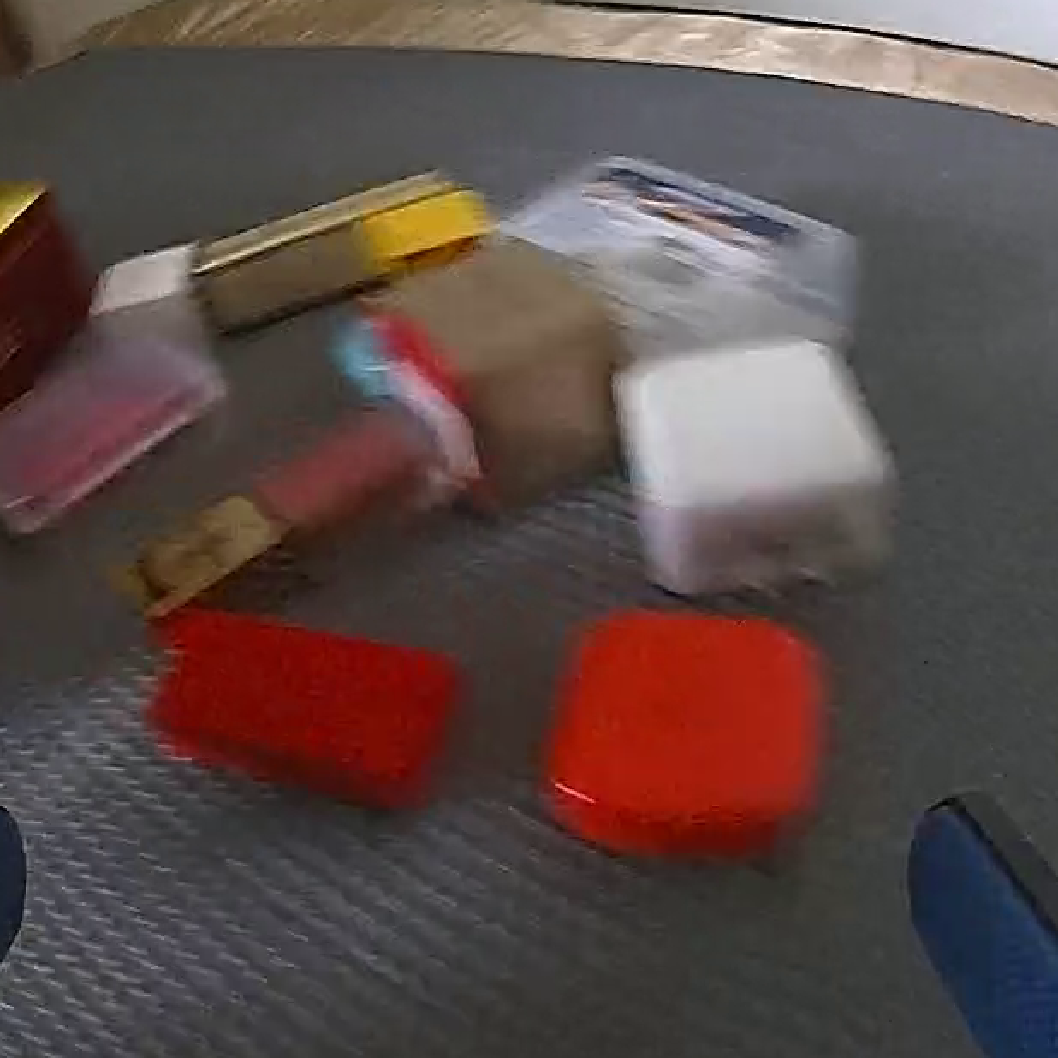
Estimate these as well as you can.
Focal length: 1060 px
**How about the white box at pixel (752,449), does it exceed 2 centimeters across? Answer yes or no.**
yes

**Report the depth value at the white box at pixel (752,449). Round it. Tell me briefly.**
The depth of the white box at pixel (752,449) is 20 centimeters.

